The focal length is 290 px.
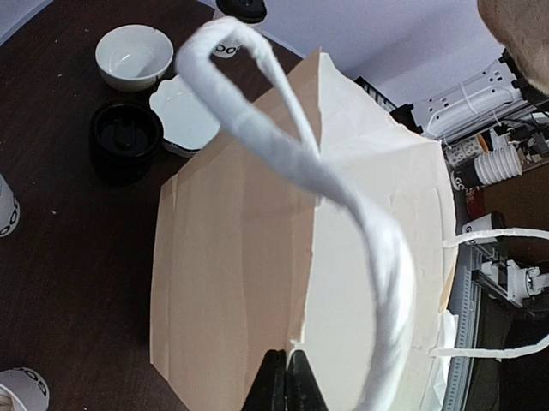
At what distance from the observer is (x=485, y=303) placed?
720mm

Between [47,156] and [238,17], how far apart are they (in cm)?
35.0

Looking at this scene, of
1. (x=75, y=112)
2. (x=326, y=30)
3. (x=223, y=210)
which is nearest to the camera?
(x=223, y=210)

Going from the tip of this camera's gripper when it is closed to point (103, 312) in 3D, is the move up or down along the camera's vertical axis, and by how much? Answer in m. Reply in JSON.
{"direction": "down", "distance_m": 0.068}

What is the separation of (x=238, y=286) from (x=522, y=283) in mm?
1082

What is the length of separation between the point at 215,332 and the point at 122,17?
566mm

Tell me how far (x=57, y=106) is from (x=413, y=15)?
26.75 inches

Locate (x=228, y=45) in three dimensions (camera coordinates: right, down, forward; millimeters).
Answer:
(-95, -300, 449)

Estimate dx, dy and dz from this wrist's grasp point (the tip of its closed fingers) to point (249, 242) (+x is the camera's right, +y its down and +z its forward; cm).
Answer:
(-1.6, -4.0, 3.6)

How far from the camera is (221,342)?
14.0 cm

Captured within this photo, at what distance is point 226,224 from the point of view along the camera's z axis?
15.1 centimetres

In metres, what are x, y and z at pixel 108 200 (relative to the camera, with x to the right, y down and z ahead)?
(-0.226, -0.017, 0.330)

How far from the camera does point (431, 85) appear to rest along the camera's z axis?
2.045 ft

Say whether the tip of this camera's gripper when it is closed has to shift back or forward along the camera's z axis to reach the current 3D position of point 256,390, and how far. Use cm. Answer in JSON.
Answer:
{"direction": "back", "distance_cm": 2.6}

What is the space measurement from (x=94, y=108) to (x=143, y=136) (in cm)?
12.8

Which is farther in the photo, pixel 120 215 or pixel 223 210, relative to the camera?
pixel 120 215

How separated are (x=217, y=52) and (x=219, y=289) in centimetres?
47.2

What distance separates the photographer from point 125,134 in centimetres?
29.9

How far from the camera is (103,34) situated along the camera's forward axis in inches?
14.66

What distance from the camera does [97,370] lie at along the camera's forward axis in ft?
0.88

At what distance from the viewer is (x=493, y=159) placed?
0.62 m

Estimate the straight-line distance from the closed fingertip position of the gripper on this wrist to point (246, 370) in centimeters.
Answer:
3.4

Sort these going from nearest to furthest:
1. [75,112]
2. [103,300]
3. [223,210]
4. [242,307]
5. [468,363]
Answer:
[242,307] → [223,210] → [103,300] → [75,112] → [468,363]

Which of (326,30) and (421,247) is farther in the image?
(326,30)

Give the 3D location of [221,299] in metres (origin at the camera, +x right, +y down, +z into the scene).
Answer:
(-0.032, 0.045, 0.145)

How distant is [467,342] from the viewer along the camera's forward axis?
24.63 inches
